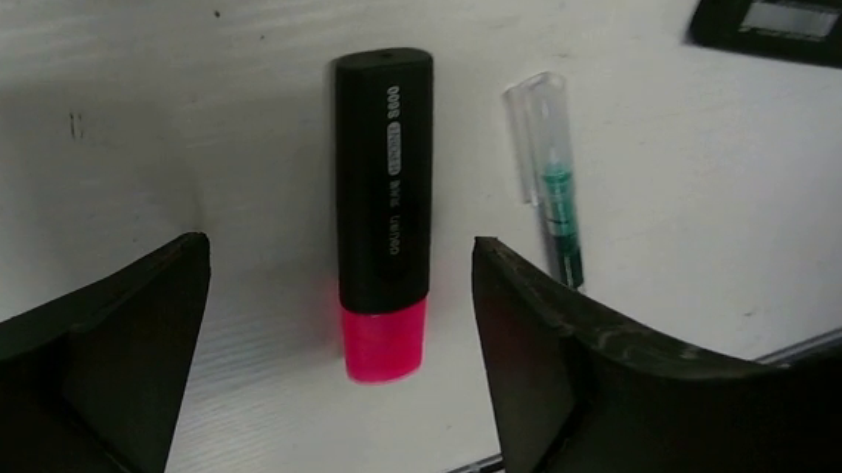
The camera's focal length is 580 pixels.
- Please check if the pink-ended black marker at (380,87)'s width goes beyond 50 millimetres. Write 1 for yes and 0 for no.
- 0
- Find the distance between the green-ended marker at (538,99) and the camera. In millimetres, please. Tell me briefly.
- Maybe 158 millimetres.
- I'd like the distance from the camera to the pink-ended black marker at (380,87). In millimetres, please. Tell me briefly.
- 133 millimetres from the camera.
